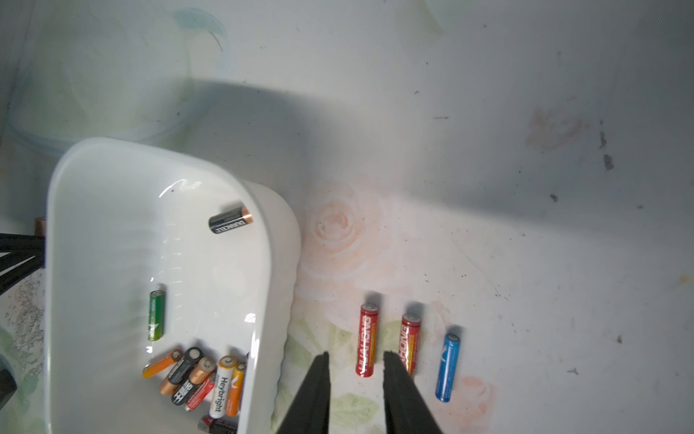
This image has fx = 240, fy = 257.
to reach the blue battery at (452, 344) do the jaws go right? Write 1 for yes and 0 for no. 1
Report the distance the blue battery lies ahead of the fingertips along the gripper's heading. Give it in cm. About 5.2 cm
